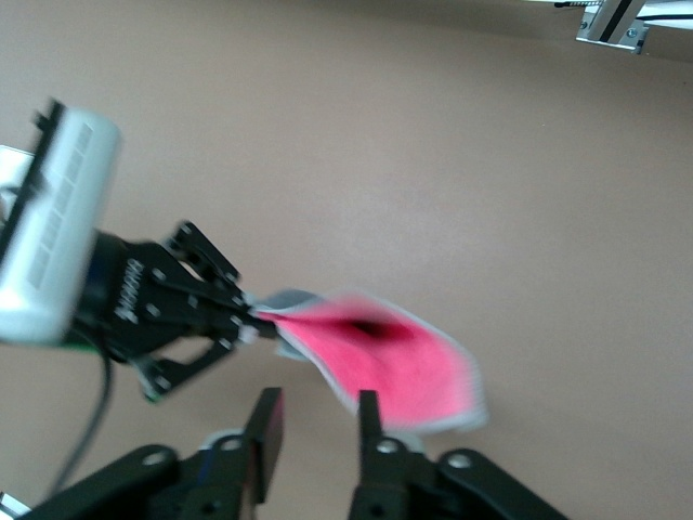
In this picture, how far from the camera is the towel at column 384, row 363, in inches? Roughly 10.4 in from the viewpoint.
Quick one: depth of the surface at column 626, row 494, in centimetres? It's 47.0 cm away.
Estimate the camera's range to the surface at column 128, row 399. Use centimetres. 62.5 cm from the camera.
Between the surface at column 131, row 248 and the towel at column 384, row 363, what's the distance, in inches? About 6.8 in.
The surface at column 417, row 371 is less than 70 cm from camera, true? yes
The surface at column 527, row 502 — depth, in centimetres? Roughly 9.3 cm from the viewpoint.
